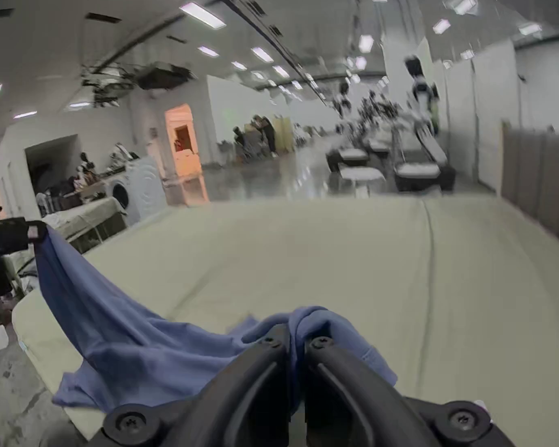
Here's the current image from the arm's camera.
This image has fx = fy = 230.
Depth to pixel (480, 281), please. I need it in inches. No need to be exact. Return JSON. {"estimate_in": 14}
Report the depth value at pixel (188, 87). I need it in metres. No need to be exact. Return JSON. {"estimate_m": 6.58}
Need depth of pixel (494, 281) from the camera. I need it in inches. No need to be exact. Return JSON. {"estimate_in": 14}
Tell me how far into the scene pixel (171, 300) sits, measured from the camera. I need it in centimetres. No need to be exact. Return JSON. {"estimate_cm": 49}
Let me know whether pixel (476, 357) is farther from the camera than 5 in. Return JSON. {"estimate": true}
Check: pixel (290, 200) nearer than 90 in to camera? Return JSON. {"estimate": true}
